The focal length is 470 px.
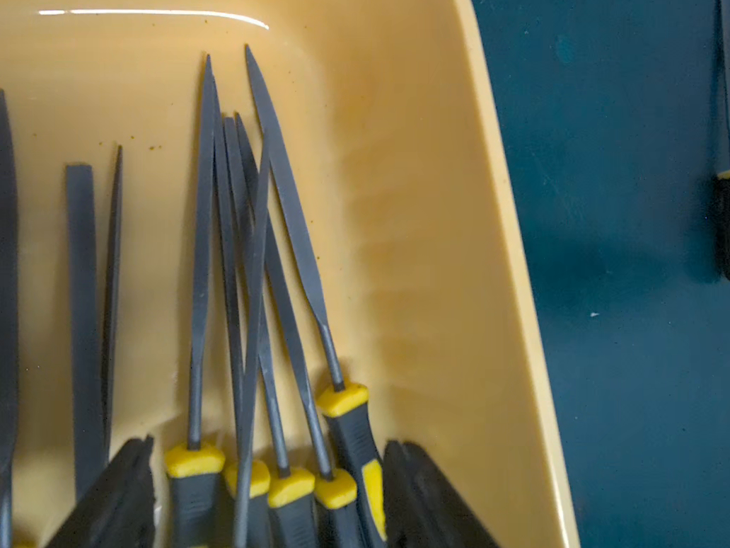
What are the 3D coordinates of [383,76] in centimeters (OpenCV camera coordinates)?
(0.5, -5.9, 14.9)

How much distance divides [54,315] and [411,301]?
0.356 feet

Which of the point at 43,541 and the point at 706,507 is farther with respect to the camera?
the point at 706,507

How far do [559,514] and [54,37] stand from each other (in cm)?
18.4

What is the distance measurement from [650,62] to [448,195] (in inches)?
8.40

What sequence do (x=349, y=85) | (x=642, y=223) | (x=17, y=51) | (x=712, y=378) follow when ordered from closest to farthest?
(x=17, y=51), (x=349, y=85), (x=642, y=223), (x=712, y=378)

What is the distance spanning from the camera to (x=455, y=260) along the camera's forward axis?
0.145m

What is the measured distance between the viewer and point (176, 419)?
0.468 ft

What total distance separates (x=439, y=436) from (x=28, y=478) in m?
0.120

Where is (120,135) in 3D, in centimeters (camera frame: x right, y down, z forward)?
(-7.5, -3.9, 13.2)

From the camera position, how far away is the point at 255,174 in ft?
0.505

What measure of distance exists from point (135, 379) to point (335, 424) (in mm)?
65

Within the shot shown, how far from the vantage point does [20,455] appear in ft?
0.393

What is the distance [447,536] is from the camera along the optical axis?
7.7cm

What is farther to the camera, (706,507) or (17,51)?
(706,507)

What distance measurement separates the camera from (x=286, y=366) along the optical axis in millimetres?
162

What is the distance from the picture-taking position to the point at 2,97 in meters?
0.113

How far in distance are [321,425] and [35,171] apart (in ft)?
0.382

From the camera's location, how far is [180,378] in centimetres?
14.3

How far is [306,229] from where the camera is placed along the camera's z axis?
163 millimetres

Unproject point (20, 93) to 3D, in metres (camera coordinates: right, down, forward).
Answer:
(-0.099, -0.048, 0.116)

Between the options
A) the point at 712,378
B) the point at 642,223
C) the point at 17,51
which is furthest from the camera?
the point at 712,378

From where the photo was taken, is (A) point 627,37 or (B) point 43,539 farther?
(A) point 627,37
